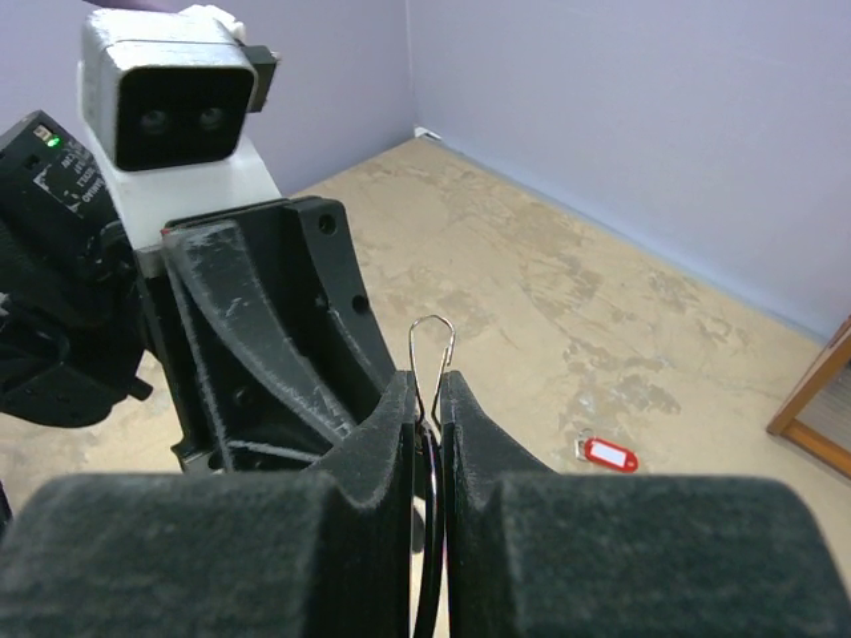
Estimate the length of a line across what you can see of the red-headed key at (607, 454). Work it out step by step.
Physical size ≈ 5.6 cm
Edges: (576, 444), (638, 464)
Size in pixels = √((638 - 576)² + (464 - 444)²) = 65 px
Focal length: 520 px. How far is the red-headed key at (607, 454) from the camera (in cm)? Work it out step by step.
Distance from the camera = focal length × physical size / size in pixels = 520 × 5.6 / 65 = 44.8 cm
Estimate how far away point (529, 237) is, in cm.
69.9
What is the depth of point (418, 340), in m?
0.58
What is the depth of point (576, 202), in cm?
75.3
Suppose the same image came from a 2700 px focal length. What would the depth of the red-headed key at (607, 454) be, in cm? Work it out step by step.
Distance from the camera = focal length × physical size / size in pixels = 2700 × 5.6 / 65 = 232.6 cm
